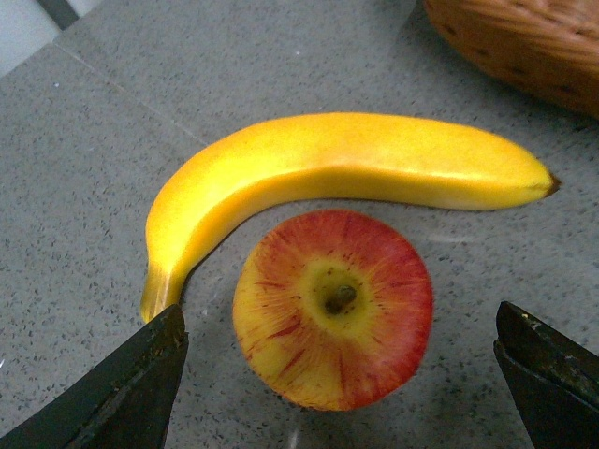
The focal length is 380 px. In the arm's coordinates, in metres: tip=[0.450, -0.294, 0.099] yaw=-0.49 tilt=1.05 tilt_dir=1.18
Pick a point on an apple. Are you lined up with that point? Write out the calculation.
Apple: at (332, 309)
Going straight down, the gripper lands at: (335, 320)
Offset right in the image ≈ -0.001 m
Offset up in the image ≈ 0.004 m
Image right, in the arm's axes = (cos(yaw), sin(yaw)) = (cos(-0.49), sin(-0.49)) = (0.882, -0.471)
Image up, in the arm's axes = (-sin(yaw), cos(yaw)) = (0.471, 0.882)
Move = offset right * image right + offset up * image up = -0.001 * (0.882, -0.471) + 0.004 * (0.471, 0.882) = (0.001, 0.004) m
Target = tip + move = (0.450, -0.294) + (0.001, 0.004) = (0.451, -0.290) m
Distance to move = sqrt(0.001^2 + 0.004^2) = 0.004 m
Lined up (within 0.02 m)? 0.004 < 0.02, so yes
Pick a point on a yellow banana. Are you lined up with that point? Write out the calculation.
Yellow banana: at (328, 173)
Going straight down, the gripper lands at: (335, 320)
Offset right in the image ≈ -0.002 m
Offset up in the image ≈ 0.074 m
Image right, in the arm's axes = (cos(yaw), sin(yaw)) = (cos(-0.49), sin(-0.49)) = (0.882, -0.471)
Image up, in the arm's axes = (-sin(yaw), cos(yaw)) = (0.471, 0.882)
Move = offset right * image right + offset up * image up = -0.002 * (0.882, -0.471) + 0.074 * (0.471, 0.882) = (0.033, 0.066) m
Target = tip + move = (0.450, -0.294) + (0.033, 0.066) = (0.483, -0.228) m
Distance to move = sqrt(0.033^2 + 0.066^2) = 0.074 m
Lined up (within 0.02 m)? 0.074 >= 0.02, so no
